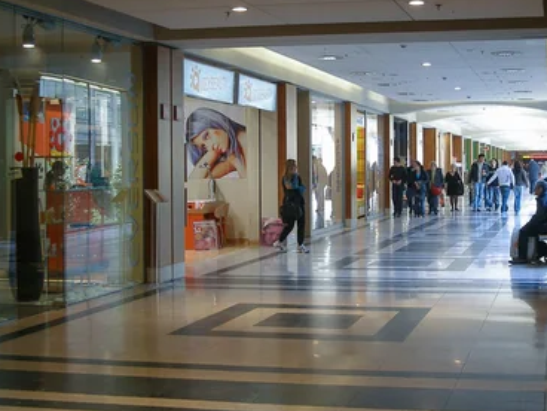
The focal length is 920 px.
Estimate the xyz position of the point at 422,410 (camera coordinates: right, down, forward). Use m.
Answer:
(0.83, 1.14, 5.16)

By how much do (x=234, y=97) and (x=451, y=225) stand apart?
7.86 meters

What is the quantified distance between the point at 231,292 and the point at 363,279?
5.73 feet

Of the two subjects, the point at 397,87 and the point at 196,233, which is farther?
the point at 397,87

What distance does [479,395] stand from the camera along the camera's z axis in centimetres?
545

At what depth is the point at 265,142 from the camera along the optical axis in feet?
52.4

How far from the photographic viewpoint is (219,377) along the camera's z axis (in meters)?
6.06

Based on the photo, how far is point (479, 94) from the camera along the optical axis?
69.3 ft

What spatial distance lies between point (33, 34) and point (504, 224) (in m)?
13.6

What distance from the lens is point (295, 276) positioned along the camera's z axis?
37.0 ft

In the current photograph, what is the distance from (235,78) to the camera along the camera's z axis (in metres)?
13.7

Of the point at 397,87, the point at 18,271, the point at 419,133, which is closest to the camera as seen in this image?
the point at 18,271

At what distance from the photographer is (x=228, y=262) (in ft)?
42.4

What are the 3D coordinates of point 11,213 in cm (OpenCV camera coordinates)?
(-242, 7, 874)

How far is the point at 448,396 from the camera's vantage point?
5424 mm

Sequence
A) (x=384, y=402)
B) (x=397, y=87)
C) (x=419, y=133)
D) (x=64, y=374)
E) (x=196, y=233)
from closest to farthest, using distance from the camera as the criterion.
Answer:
(x=384, y=402) < (x=64, y=374) < (x=196, y=233) < (x=397, y=87) < (x=419, y=133)

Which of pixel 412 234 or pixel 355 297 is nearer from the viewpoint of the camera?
pixel 355 297

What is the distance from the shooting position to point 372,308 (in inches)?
341

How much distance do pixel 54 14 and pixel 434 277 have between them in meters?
5.16

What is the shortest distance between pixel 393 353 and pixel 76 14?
4.65 metres

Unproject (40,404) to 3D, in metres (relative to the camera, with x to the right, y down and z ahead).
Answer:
(-1.35, 1.16, 5.54)

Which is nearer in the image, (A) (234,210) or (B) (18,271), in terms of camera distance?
(B) (18,271)

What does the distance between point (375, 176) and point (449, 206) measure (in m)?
6.56
